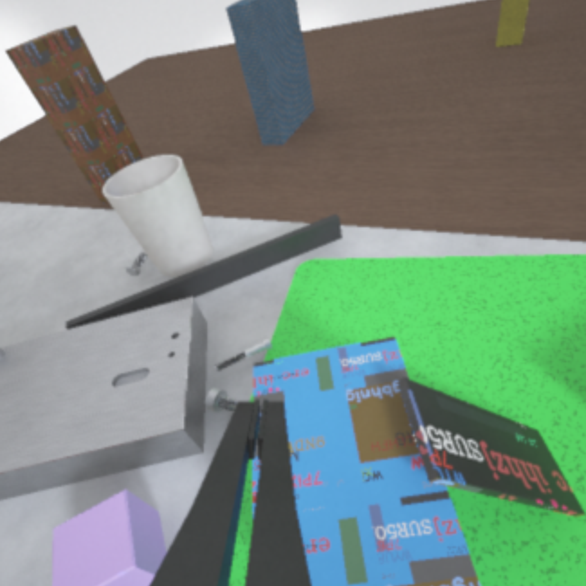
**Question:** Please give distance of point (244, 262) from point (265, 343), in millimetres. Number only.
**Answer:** 97

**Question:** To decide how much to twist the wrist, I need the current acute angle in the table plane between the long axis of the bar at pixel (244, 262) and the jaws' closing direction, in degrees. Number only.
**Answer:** 20

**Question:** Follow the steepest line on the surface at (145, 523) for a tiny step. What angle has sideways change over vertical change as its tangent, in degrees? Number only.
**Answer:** 0

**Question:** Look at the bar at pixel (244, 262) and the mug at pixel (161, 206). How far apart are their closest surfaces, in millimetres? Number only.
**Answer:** 30

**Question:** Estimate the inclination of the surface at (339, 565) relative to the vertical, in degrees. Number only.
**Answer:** 90

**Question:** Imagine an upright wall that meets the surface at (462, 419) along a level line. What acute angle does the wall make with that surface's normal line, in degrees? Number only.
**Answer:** 46

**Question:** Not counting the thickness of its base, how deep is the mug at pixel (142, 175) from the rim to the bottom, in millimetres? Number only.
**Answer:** 87

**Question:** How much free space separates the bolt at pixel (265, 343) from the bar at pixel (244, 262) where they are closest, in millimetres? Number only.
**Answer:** 89

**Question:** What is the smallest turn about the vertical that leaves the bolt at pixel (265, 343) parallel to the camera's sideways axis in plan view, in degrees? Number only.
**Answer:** 23

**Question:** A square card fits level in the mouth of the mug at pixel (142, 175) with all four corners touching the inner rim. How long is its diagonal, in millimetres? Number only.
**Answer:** 67

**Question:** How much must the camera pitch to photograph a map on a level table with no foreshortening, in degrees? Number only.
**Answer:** 49

